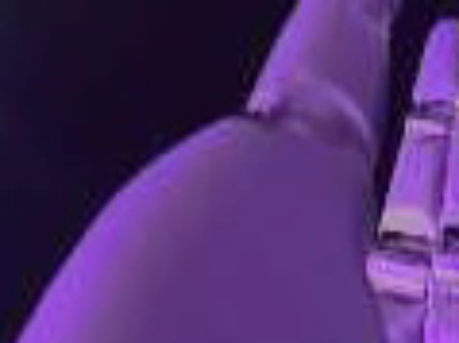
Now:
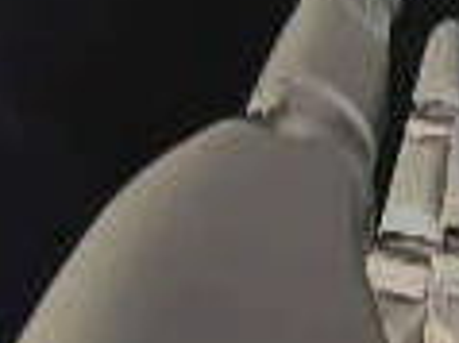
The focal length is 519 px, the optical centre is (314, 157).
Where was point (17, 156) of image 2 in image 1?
[51, 218]
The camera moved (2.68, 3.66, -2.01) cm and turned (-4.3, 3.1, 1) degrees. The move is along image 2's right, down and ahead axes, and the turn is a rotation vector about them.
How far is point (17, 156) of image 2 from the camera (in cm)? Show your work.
Match in image 1: (51, 218)
Lens distortion: too large to triangulate
Depth by eye ≈ 88.7 cm
